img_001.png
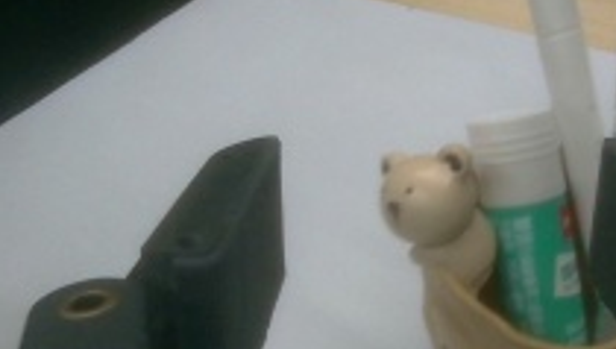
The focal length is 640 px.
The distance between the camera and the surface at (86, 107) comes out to 46cm.
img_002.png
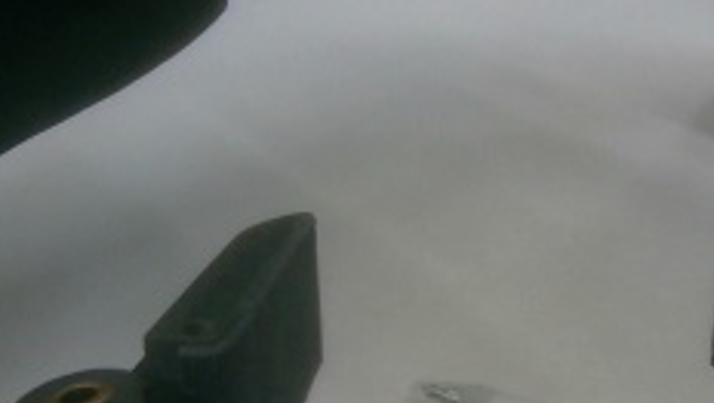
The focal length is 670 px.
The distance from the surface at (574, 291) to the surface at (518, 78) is 14cm.
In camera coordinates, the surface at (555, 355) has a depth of 19cm.
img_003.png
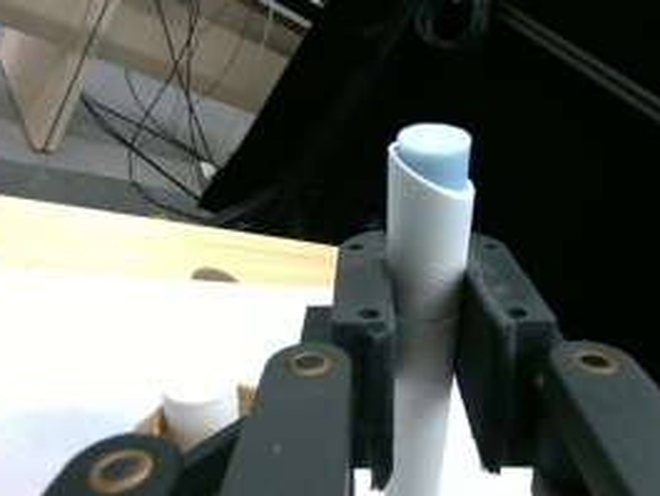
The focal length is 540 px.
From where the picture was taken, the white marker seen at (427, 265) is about 9cm away.
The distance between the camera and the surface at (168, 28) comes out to 158cm.
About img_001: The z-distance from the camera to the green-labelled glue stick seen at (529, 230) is 17cm.
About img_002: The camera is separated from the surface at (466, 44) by 35cm.
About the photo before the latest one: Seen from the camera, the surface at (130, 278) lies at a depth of 26cm.
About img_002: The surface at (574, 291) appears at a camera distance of 21cm.
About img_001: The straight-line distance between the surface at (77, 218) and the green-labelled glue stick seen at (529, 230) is 27cm.
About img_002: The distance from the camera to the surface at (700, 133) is 25cm.
